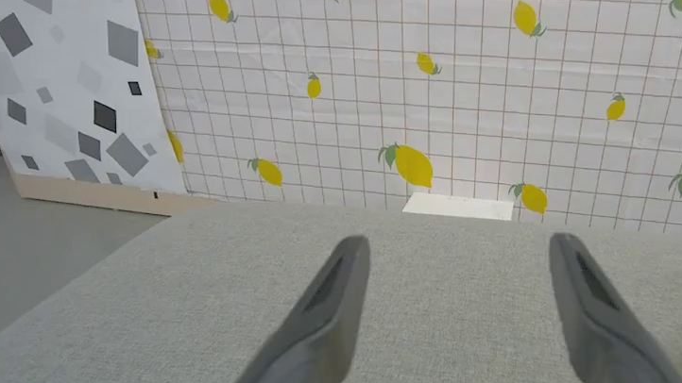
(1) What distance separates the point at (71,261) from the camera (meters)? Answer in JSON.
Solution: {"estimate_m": 1.155}
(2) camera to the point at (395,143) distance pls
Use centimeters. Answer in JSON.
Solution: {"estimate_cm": 96.1}
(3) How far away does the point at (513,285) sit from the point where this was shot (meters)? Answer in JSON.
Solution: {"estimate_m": 0.318}
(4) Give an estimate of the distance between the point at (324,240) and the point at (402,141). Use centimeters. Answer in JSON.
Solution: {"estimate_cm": 57.5}
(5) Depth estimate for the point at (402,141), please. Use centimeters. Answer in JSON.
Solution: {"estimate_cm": 95.2}
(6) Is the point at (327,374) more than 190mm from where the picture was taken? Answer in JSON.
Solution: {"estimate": false}
